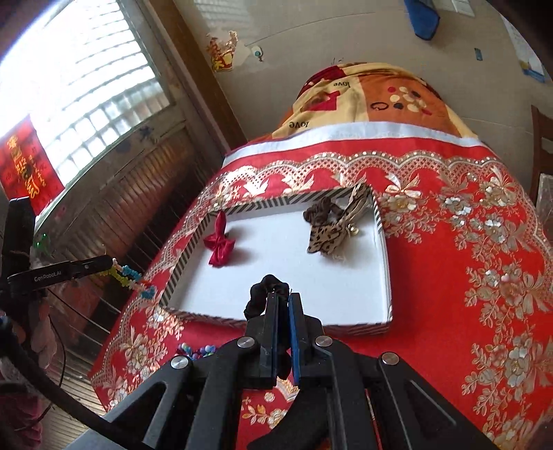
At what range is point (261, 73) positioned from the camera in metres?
0.614

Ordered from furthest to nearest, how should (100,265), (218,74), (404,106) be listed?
(218,74)
(404,106)
(100,265)

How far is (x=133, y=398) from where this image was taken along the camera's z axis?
4.3cm

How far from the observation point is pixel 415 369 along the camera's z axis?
158mm

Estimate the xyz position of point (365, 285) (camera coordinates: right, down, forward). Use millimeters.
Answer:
(108, 49, 245)

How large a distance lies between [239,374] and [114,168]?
0.647 m

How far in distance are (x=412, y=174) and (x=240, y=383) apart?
16.65 inches

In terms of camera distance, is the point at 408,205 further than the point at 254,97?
No

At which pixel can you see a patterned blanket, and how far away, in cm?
(373, 100), 44.1 cm

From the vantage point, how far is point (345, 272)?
26.9 cm

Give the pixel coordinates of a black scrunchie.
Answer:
(265, 289)

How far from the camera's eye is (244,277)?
0.326 m

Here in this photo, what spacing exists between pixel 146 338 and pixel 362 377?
1.283 feet

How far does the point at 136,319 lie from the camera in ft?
1.165

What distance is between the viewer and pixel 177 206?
0.672m

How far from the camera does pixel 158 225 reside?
0.612 m

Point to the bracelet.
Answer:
(130, 275)

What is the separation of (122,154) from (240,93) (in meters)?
0.534

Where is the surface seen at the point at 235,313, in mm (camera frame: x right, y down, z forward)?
(-61, 95, 286)

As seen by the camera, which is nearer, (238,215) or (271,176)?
(238,215)
